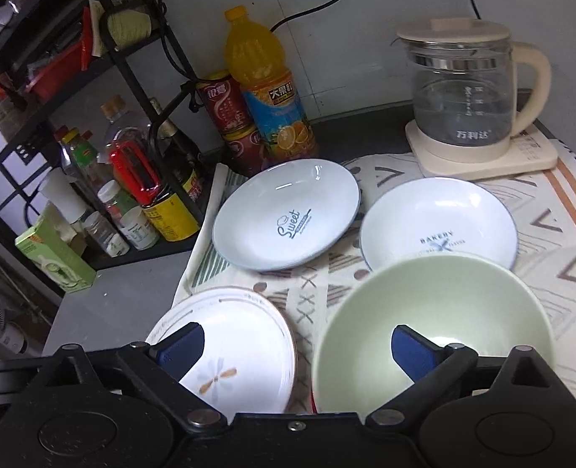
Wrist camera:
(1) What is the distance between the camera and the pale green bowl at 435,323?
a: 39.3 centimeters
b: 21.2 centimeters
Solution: b
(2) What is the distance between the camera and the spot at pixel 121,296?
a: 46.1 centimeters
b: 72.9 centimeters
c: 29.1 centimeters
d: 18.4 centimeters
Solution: a
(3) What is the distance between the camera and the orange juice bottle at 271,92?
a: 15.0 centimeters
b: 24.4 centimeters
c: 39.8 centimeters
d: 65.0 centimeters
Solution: c
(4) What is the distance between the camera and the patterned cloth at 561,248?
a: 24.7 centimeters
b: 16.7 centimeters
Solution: a
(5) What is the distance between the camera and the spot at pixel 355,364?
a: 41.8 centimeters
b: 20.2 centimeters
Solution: b
